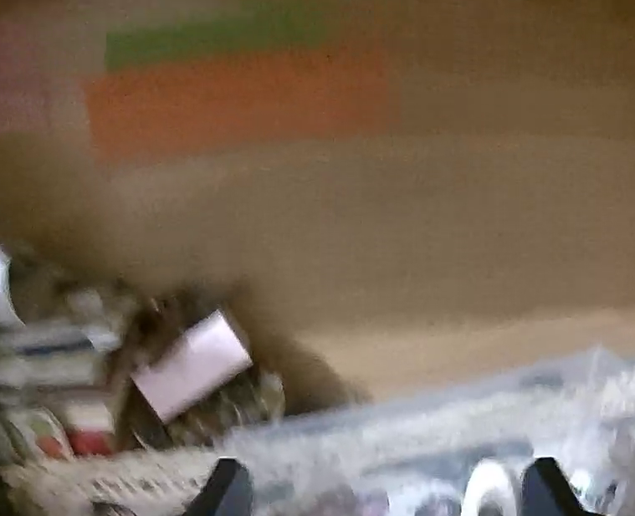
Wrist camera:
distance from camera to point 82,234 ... 0.337 meters
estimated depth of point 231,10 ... 0.302 meters
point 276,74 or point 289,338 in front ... point 276,74
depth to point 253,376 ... 0.348 meters
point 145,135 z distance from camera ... 0.322 meters
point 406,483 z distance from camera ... 0.306 meters
